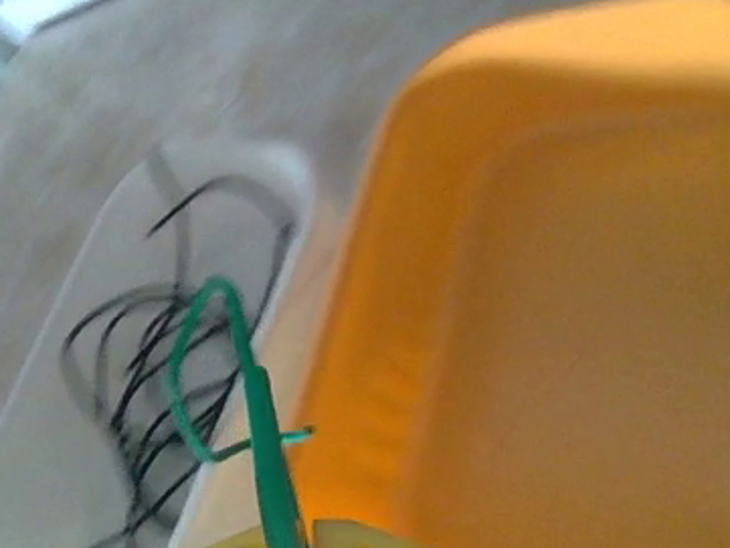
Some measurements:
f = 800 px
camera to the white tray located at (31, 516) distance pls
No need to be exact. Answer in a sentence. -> The white tray located at (31, 516) has a depth from the camera of 41 centimeters.
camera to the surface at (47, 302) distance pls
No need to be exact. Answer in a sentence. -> The surface at (47, 302) has a depth from the camera of 56 centimeters.
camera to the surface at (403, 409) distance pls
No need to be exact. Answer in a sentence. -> The surface at (403, 409) has a depth from the camera of 34 centimeters.
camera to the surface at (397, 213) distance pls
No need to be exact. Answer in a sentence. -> The surface at (397, 213) has a depth from the camera of 35 centimeters.
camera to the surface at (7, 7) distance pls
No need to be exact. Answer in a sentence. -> The surface at (7, 7) has a depth from the camera of 79 centimeters.
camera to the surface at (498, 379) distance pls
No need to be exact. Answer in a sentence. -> The surface at (498, 379) has a depth from the camera of 33 centimeters.
